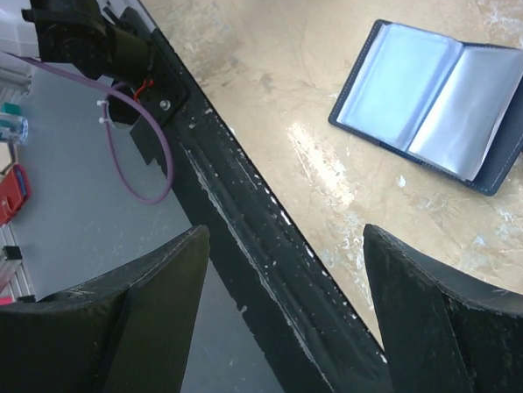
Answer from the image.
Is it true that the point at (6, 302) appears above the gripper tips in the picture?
No.
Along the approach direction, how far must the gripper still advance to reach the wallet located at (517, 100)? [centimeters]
11.9 centimeters.
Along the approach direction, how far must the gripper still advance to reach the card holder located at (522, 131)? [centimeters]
10.1 centimeters.
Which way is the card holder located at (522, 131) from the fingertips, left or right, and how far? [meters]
Right 0.164 meters.
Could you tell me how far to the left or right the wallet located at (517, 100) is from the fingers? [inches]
Right 6.4 inches.
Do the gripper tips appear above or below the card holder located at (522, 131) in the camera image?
Below.
